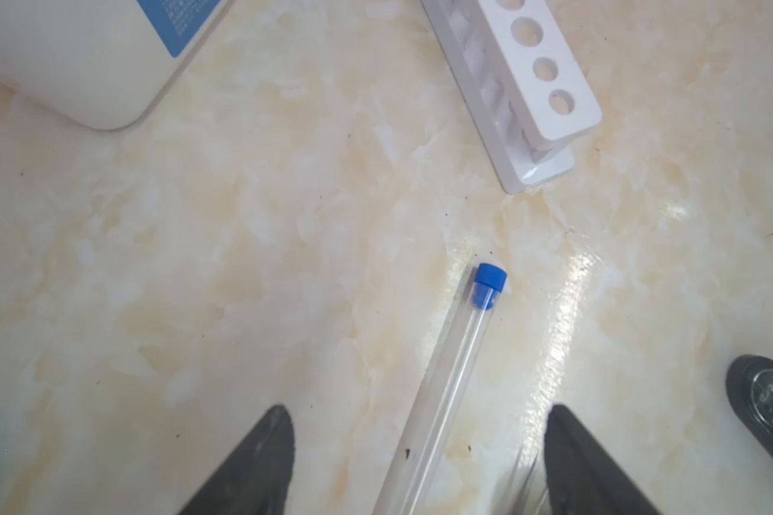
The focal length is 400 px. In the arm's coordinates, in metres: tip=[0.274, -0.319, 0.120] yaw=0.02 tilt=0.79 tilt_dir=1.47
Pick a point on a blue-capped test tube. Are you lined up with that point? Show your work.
Blue-capped test tube: at (447, 369)
Spot straight below the gripper: (384, 383)
Error right in the picture ~ 0.032 m
Error up in the picture ~ 0.005 m
Picture right, in the arm's axes = (cos(yaw), sin(yaw)) = (cos(0.02), sin(0.02)) = (1.000, 0.020)
Picture up, in the arm's axes = (-sin(yaw), cos(yaw)) = (-0.020, 1.000)
Move = error right * picture right + error up * picture up = 0.032 * (1.000, 0.020) + 0.005 * (-0.020, 1.000) = (0.032, 0.006) m
Goal = tip + move = (0.274, -0.319) + (0.032, 0.006) = (0.306, -0.313) m
Length of the move = sqrt(0.032**2 + 0.006**2) = 0.033 m
Lined up (within 0.02 m)? 0.033 >= 0.02, so no
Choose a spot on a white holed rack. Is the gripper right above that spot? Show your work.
White holed rack: at (520, 49)
Spot straight below the gripper: (384, 383)
Error right in the picture ~ 0.063 m
Error up in the picture ~ 0.151 m
Picture right, in the arm's axes = (cos(yaw), sin(yaw)) = (cos(0.02), sin(0.02)) = (1.000, 0.020)
Picture up, in the arm's axes = (-sin(yaw), cos(yaw)) = (-0.020, 1.000)
Move = error right * picture right + error up * picture up = 0.063 * (1.000, 0.020) + 0.151 * (-0.020, 1.000) = (0.060, 0.152) m
Goal = tip + move = (0.274, -0.319) + (0.060, 0.152) = (0.334, -0.167) m
Length of the move = sqrt(0.060**2 + 0.152**2) = 0.163 m
Lined up (within 0.02 m)? 0.163 >= 0.02, so no
